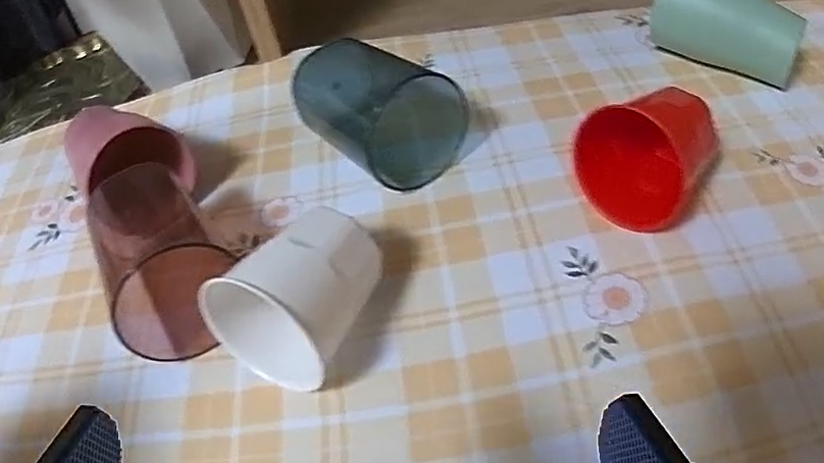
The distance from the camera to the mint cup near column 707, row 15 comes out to 35.2 cm.
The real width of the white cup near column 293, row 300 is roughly 5.4 cm.
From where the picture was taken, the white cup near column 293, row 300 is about 24.9 cm away.
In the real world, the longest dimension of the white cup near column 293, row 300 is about 8.4 cm.
